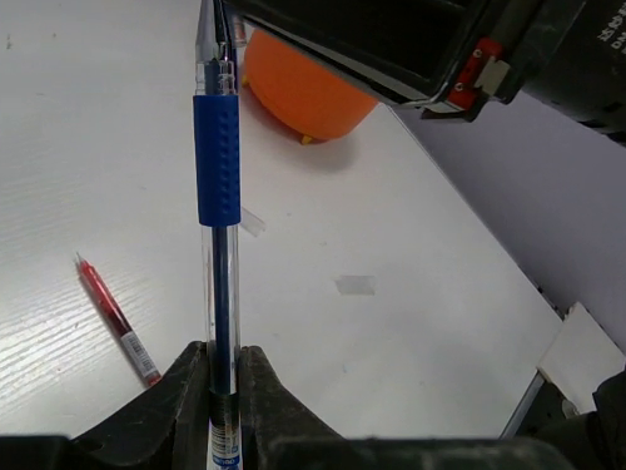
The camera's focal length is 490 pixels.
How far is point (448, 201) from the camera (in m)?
0.618
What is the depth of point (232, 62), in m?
0.109
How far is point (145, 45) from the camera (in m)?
0.468
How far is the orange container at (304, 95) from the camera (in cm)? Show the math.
Actual span ≈ 12.6 cm
Edge pixels: (244, 62), (351, 128)
Apparent span = √((351 − 244)² + (128 − 62)²) = 126 px
Depth = focal length × actual span ÷ apparent span = 490 × 12.6 ÷ 126 = 49.0 cm
